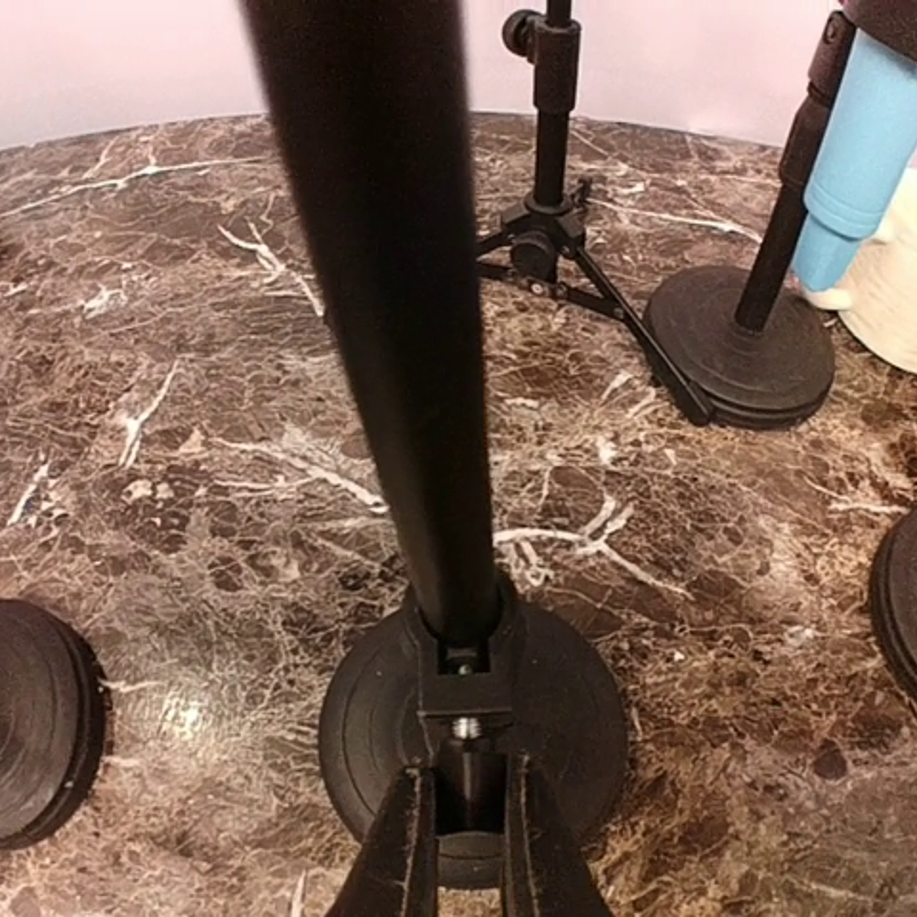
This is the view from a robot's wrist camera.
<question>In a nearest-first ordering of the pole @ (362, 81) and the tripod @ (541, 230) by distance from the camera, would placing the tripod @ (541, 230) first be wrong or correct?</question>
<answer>wrong</answer>
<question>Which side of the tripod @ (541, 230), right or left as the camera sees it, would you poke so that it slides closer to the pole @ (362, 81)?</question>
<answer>right</answer>
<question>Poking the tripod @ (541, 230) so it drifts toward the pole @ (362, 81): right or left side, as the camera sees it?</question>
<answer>right</answer>
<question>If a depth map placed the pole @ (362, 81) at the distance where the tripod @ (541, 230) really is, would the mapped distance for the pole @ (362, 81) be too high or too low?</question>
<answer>too high</answer>
